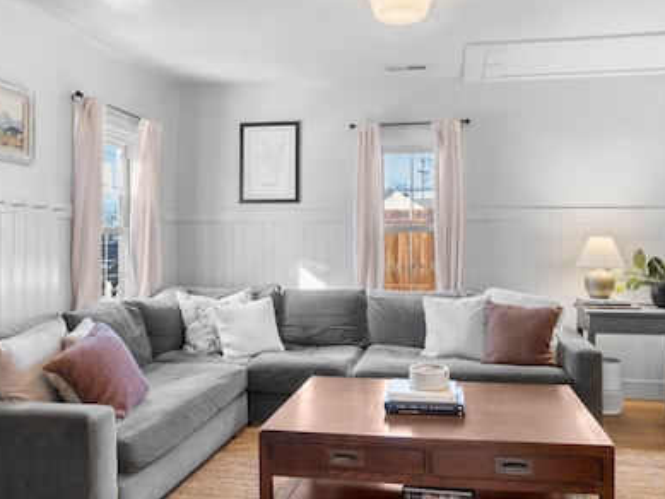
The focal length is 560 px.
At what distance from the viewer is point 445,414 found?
89.1 inches

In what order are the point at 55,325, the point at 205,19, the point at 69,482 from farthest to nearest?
the point at 205,19, the point at 55,325, the point at 69,482

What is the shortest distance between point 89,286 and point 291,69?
2079 mm

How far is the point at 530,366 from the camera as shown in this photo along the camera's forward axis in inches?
128

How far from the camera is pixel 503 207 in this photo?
4.25 m

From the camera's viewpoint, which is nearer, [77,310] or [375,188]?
[77,310]

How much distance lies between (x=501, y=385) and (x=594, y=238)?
5.59ft

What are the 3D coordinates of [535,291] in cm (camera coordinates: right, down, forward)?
(156, 32, 418)

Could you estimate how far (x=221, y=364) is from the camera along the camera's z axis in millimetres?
3409

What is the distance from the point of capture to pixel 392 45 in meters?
3.66

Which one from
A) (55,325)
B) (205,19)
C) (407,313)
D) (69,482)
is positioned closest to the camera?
(69,482)

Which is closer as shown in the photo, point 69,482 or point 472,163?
point 69,482

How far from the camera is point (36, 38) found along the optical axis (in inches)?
128

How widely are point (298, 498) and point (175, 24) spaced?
2.71m

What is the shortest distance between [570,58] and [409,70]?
114 cm

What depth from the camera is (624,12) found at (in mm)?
3021

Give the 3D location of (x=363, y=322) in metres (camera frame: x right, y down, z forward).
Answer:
(0.23, 0.52, 4.02)

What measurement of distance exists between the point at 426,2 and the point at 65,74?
7.44ft

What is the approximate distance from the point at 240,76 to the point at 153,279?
170 centimetres

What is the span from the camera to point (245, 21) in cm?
331

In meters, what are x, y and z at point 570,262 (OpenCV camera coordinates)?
(1.81, 0.10, 4.14)

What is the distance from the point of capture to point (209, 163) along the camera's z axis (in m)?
4.74

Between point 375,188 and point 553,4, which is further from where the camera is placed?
point 375,188
